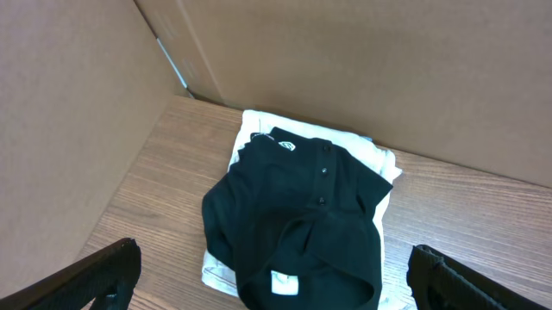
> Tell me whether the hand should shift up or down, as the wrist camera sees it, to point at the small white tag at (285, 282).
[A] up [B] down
[B] down
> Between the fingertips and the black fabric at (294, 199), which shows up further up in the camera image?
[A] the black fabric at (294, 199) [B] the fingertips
[A] the black fabric at (294, 199)
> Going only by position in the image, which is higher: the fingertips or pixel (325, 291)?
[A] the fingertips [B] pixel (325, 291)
[A] the fingertips
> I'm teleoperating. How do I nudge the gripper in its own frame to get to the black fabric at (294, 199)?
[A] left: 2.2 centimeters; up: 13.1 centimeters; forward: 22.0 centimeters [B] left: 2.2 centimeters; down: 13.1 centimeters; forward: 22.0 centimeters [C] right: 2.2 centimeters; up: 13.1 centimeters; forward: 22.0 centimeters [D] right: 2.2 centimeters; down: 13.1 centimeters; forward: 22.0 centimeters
[D] right: 2.2 centimeters; down: 13.1 centimeters; forward: 22.0 centimeters
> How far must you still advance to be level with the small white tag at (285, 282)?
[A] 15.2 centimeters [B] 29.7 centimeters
[A] 15.2 centimeters
